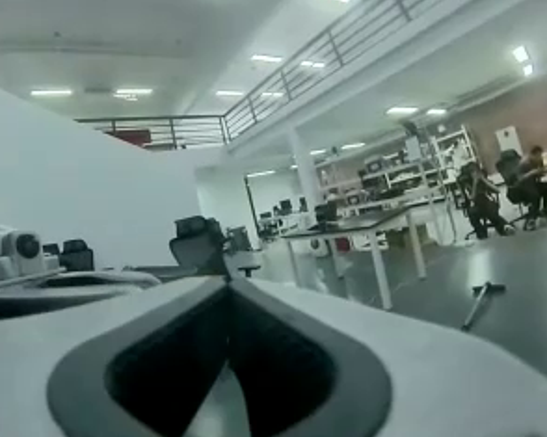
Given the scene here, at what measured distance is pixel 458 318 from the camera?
1.912 metres

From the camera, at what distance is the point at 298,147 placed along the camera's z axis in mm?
4832

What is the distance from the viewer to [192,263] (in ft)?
7.555

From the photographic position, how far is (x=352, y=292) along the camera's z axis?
301.5 centimetres

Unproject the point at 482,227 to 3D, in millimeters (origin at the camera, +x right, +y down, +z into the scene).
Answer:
(2887, 282, 3614)

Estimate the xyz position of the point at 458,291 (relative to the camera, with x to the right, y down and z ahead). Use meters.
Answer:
(1.562, 0.684, 2.303)

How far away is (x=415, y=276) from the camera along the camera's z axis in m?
2.935

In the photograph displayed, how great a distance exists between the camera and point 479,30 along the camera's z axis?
246.2 cm

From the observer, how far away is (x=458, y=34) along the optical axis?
8.343ft

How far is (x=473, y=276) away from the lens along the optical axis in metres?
2.437

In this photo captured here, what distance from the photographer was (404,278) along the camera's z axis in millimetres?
3010
